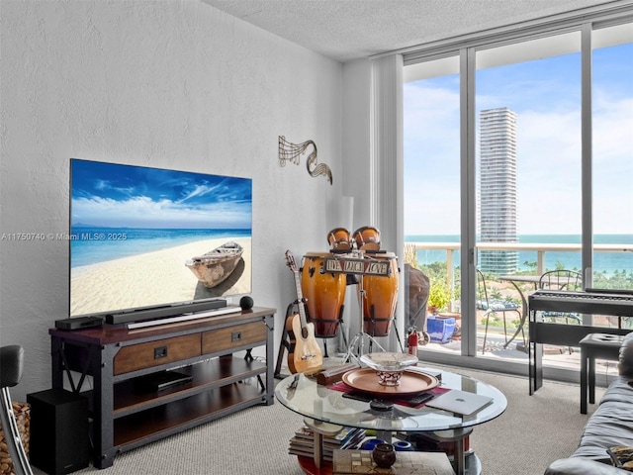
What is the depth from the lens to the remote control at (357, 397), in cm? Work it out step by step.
Opposite edges: (343, 393), (372, 399)
True span parallel to the image plane ≈ 12.2 cm
Span in pixels = √((372 − 343)² + (399 − 393)²) = 30 px
Focal length ≈ 510 px
Distance = focal length × true span ÷ span in pixels = 510 × 12.2 ÷ 30 = 207.4 cm
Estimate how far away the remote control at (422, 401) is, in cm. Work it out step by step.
Opposite edges: (409, 405), (433, 394)
True span parallel to the image plane ≈ 10.8 cm
Span in pixels = √((433 − 409)² + (405 − 394)²) = 26 px
Distance = focal length × true span ÷ span in pixels = 510 × 10.8 ÷ 26 = 211.8 cm
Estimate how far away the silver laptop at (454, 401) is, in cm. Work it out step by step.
Opposite edges: (425, 405), (492, 399)
True span parallel to the image plane ≈ 26.4 cm
Span in pixels = √((492 − 425)² + (405 − 399)²) = 67 px
Distance = focal length × true span ÷ span in pixels = 510 × 26.4 ÷ 67 = 201.0 cm
